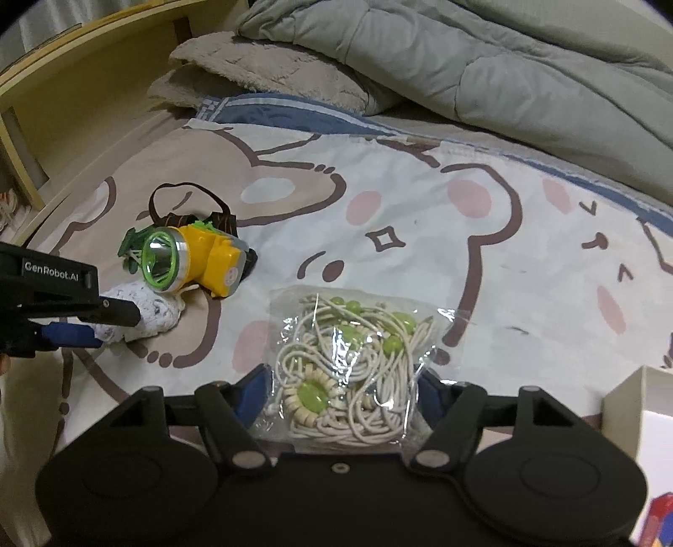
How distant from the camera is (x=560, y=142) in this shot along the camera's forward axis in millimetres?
359

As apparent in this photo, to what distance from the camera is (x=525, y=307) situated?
0.691 feet

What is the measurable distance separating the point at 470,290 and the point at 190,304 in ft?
0.75

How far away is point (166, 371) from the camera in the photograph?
20.2 centimetres

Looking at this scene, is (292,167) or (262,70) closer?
(292,167)

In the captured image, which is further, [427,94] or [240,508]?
[427,94]

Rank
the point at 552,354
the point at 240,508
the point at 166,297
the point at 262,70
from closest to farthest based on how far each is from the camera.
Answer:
1. the point at 240,508
2. the point at 552,354
3. the point at 166,297
4. the point at 262,70

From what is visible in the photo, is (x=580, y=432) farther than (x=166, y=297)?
No

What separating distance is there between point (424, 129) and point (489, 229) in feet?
0.93

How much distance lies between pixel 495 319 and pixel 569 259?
0.351 feet

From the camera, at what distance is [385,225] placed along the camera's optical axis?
28.0 cm

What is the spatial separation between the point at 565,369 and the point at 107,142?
84.9cm

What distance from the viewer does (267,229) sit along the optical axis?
0.29 m

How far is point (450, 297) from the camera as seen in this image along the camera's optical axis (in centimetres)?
22.6

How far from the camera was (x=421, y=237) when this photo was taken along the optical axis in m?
0.26

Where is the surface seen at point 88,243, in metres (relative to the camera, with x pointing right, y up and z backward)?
(-0.310, 0.059, -0.282)

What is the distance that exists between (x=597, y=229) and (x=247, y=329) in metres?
0.34

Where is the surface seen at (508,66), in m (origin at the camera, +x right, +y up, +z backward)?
(0.277, 0.379, -0.368)

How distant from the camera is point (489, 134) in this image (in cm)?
42.2

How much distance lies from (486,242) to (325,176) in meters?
0.18

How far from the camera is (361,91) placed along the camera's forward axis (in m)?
0.45

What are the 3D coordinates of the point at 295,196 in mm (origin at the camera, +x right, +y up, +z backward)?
(-51, 101, -317)

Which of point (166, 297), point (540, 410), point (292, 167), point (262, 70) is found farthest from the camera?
point (262, 70)
